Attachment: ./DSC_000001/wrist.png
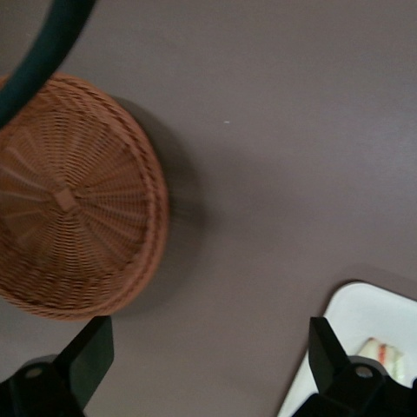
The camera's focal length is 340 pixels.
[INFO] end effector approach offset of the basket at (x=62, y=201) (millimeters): 269
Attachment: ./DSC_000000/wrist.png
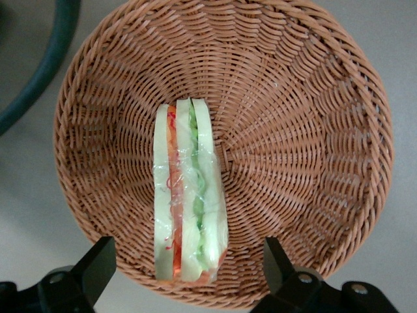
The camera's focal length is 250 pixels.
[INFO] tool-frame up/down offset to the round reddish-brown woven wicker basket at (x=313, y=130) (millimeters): 67 up
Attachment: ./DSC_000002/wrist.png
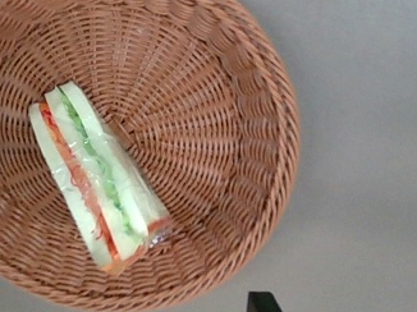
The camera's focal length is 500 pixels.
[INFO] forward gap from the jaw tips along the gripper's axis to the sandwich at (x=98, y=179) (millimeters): 190
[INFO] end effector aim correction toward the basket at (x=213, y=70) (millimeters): 73 to the right and 67 up
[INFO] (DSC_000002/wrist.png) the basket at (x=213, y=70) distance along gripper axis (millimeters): 255
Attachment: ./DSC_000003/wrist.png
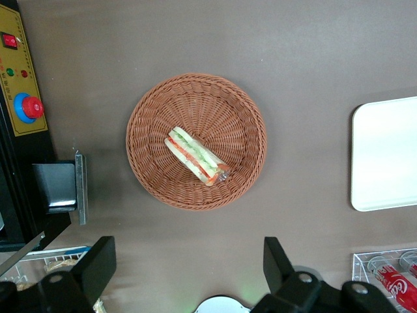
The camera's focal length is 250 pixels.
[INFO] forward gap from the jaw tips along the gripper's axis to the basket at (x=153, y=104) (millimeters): 382
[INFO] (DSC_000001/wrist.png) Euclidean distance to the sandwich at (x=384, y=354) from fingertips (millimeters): 329
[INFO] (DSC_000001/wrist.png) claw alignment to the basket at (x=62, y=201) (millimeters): 208 to the left and 23 up
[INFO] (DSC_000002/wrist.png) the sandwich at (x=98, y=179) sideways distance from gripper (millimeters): 18 to the left
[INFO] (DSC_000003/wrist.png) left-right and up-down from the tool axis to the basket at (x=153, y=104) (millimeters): 103 to the left and 105 up
